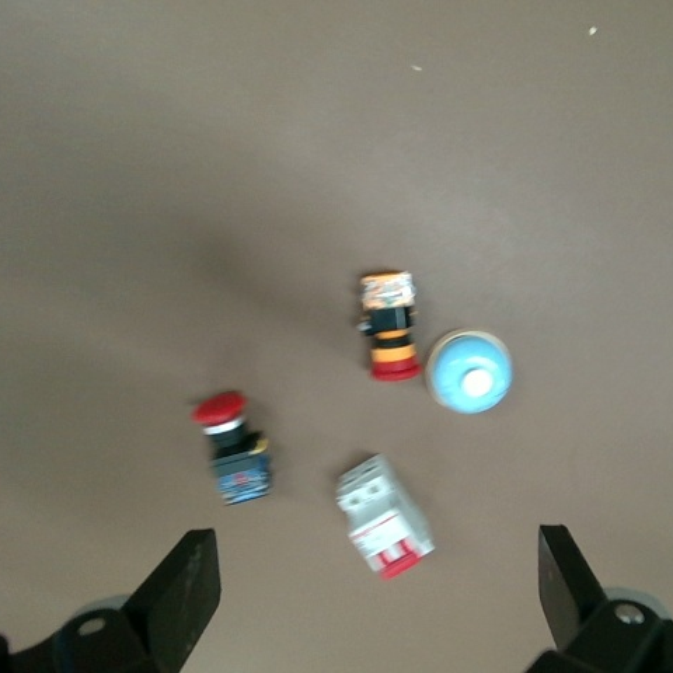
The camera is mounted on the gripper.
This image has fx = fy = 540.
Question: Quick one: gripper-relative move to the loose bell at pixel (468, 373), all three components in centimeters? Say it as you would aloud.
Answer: right: five centimetres, up: one centimetre, forward: twenty-three centimetres

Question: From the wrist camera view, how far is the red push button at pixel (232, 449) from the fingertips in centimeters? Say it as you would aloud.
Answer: twenty-seven centimetres

